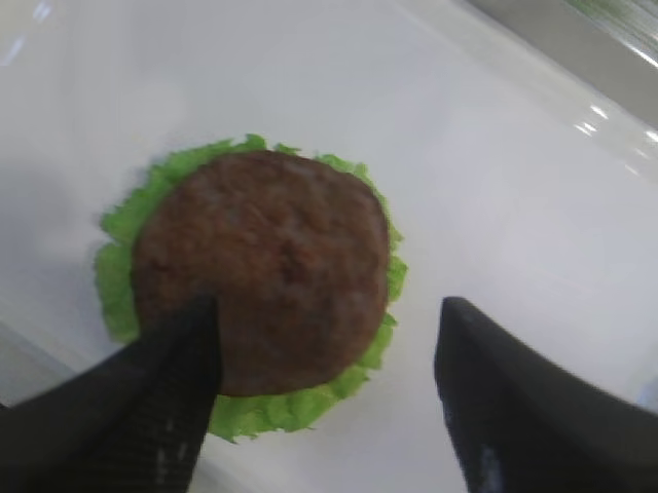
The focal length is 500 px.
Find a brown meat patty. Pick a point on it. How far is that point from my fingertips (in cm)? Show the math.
Where the fingertips would meet: pixel (329, 333), depth: about 12.2 cm
Brown meat patty: pixel (280, 233), depth: about 17.6 cm
Ahead = object depth - fingertip depth = 17.6 - 12.2 = 5.4 cm
Right of the fingertips: about -1.8 cm
Down from the fingertips: about -2.4 cm
Total distance = sqrt(ahead^2 + right^2 + down^2) = sqrt(5.4^2 + (-1.8)^2 + (-2.4)^2) = 6.2 cm
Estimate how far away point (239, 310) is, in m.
0.173
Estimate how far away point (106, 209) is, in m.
0.213
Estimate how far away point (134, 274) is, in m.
0.180
